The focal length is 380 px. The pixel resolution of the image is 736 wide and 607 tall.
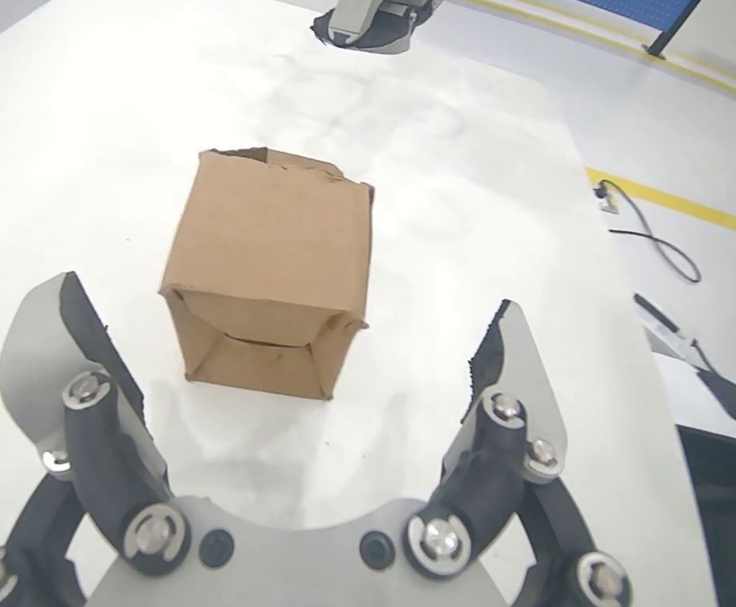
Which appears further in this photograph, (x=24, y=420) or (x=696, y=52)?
(x=696, y=52)

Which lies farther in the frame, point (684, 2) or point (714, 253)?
point (684, 2)

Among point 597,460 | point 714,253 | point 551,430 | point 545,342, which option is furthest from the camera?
point 714,253

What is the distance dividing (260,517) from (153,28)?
0.451 m

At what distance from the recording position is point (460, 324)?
0.851 feet

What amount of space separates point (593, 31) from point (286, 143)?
10.715 feet

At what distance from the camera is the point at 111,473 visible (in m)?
0.061

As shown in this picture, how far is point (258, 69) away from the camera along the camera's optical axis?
0.346 m

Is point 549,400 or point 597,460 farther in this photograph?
point 597,460

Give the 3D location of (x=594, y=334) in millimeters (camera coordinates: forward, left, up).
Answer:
(296, -161, -22)

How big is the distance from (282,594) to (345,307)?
8.9 cm

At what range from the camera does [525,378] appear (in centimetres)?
10.0

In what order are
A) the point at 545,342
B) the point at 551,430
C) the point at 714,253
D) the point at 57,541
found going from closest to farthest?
the point at 57,541
the point at 551,430
the point at 545,342
the point at 714,253

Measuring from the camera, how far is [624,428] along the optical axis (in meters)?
0.259

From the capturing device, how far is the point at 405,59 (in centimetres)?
43.8

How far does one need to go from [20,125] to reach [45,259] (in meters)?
0.135

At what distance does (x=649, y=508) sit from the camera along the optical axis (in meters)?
0.235

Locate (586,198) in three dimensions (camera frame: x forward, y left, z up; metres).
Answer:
(0.392, -0.211, 0.102)

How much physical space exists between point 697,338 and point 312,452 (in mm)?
1491

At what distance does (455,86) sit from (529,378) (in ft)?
1.422

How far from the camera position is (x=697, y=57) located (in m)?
2.742

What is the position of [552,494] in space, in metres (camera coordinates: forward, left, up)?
(0.086, -0.038, -0.040)

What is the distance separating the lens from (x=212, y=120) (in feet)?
0.953
